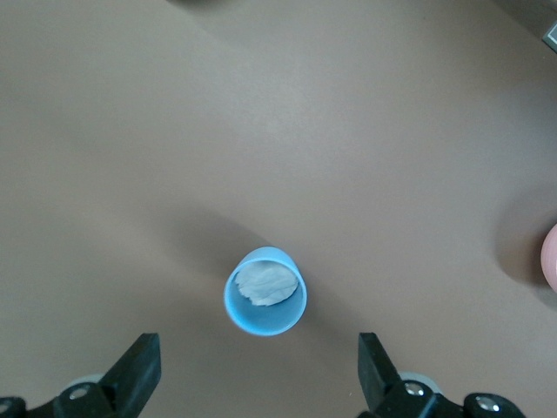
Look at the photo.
Euclidean distance to the light-blue cup seen at <265, 321> from fingertips	7.5 inches.
